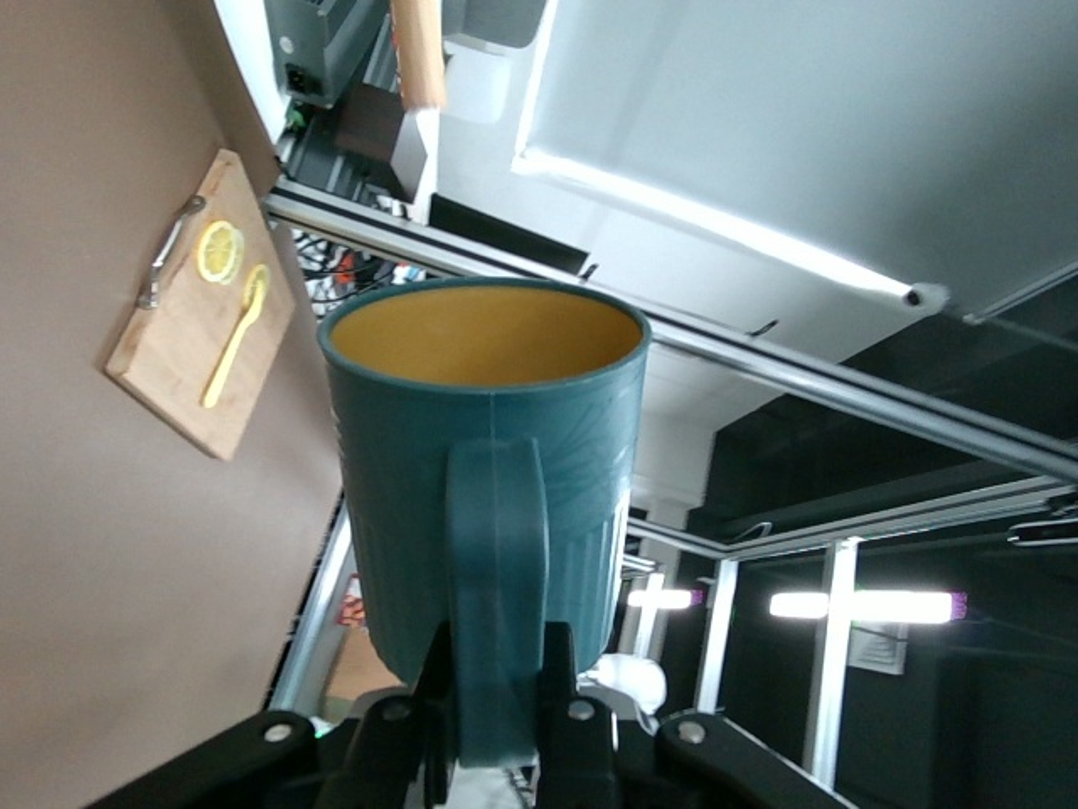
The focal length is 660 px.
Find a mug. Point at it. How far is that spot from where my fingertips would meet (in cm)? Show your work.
Where the fingertips would meet: at (503, 658), depth ≈ 16.4 cm
Mug: at (484, 391), depth ≈ 12.4 cm
Forward = object depth − fingertip depth = 12.4 − 16.4 = -4.0 cm
Right of the fingertips ≈ -0.1 cm
Down from the fingertips ≈ -6.6 cm
Total distance = √(forward² + right² + down²) = √((-4.0)² + (-0.1)² + (-6.6)²) = 7.7 cm
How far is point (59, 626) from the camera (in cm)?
58.8
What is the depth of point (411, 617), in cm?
15.4
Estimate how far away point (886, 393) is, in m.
0.84
